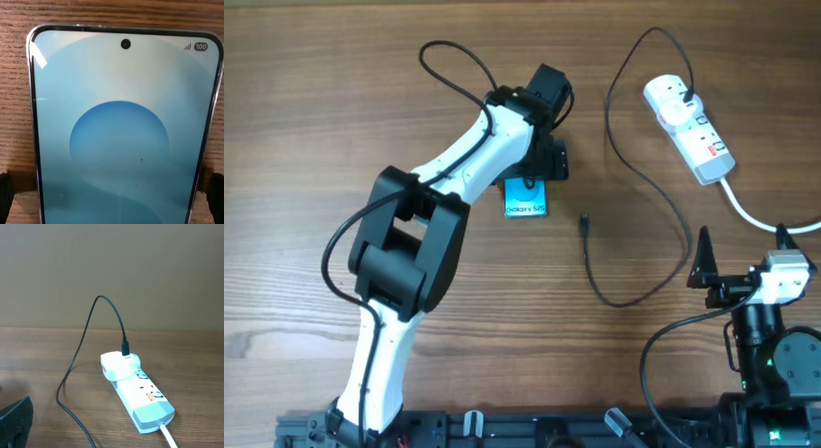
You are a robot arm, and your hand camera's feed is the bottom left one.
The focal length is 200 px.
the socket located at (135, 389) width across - 6 cm.
